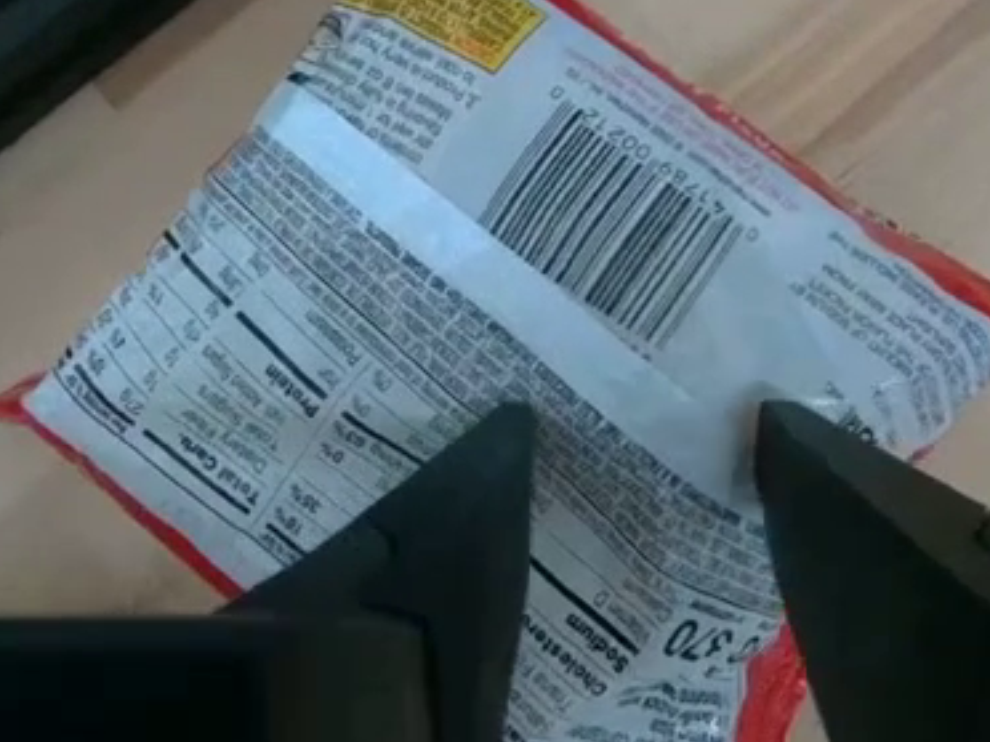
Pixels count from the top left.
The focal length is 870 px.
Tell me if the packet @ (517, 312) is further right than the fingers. No.
